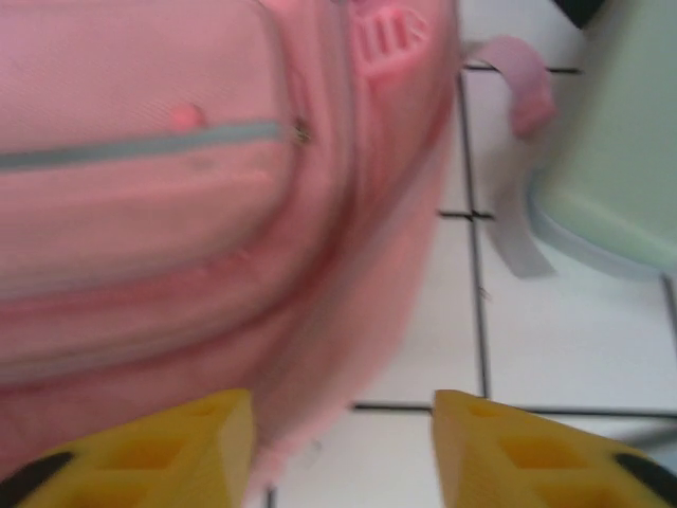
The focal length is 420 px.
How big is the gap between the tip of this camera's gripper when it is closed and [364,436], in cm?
11.1

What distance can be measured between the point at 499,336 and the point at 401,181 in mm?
94

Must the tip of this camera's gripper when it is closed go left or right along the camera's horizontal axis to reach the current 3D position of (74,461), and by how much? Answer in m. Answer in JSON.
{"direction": "left", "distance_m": 0.041}

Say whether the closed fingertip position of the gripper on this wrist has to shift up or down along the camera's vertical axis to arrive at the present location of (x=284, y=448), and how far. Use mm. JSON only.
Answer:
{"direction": "down", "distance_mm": 35}

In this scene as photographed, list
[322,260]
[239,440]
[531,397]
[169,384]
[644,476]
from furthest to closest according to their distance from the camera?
1. [531,397]
2. [322,260]
3. [169,384]
4. [239,440]
5. [644,476]

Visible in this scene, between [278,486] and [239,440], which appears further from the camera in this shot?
[278,486]

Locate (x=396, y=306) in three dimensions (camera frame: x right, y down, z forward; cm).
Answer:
(2.4, 2.0, 17.0)

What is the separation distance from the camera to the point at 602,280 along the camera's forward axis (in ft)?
0.71

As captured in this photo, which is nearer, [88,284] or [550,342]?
[88,284]

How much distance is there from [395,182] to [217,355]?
101 mm

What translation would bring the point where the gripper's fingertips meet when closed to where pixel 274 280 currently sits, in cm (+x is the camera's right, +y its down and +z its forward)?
(-2.5, -2.5, 6.7)

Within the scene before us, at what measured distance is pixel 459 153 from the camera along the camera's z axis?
0.24 metres

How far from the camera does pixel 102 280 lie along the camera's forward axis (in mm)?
156

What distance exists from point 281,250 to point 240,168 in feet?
0.13

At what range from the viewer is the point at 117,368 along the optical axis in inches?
5.91

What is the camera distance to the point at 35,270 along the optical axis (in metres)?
0.15

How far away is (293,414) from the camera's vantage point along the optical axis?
0.488 ft

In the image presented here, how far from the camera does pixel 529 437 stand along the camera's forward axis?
0.07 m

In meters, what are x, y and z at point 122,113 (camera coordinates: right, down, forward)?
(-0.091, -0.061, 0.176)

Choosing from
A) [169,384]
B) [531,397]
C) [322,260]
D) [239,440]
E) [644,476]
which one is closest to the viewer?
[644,476]

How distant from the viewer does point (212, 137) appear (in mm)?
176

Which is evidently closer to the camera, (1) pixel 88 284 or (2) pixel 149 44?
(1) pixel 88 284

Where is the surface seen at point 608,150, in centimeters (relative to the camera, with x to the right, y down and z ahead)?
(12.5, -4.9, 19.1)

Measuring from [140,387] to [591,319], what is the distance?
210 millimetres

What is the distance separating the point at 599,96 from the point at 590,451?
19.6 centimetres

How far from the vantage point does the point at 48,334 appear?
15.0 cm

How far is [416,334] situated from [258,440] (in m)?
0.10
